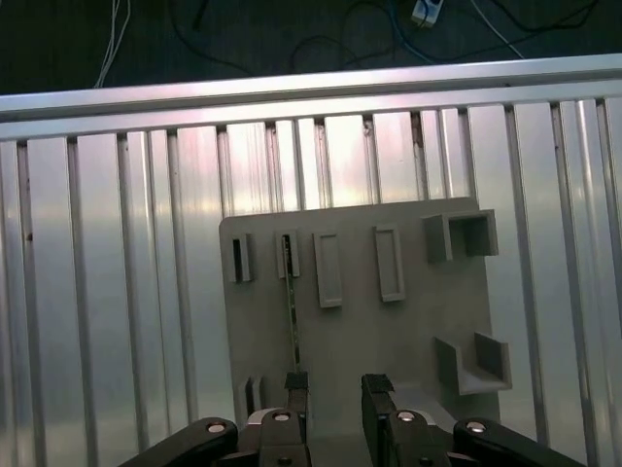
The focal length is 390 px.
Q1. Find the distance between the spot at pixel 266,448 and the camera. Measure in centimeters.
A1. 9.5 centimeters.

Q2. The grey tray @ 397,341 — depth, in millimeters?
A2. 299 millimeters.

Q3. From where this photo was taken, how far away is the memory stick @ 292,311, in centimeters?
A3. 29.4 centimeters.

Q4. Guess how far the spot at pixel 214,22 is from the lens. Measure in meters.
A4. 1.138 meters.

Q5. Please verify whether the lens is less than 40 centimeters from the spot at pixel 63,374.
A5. Yep.

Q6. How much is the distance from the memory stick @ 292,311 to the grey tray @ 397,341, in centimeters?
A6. 8.6 centimeters.

